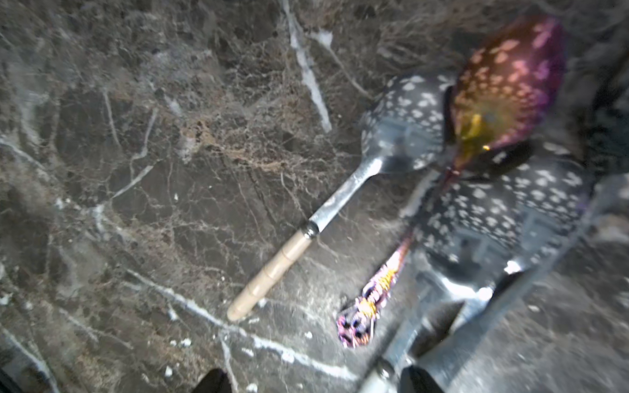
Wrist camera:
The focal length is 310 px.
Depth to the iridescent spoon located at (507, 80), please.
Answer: Approximately 12.0 cm
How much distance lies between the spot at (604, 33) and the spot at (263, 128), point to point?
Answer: Approximately 14.9 cm
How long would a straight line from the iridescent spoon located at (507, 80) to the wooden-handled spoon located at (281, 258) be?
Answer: Approximately 12.7 cm
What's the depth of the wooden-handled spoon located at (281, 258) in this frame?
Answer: Approximately 16.8 cm
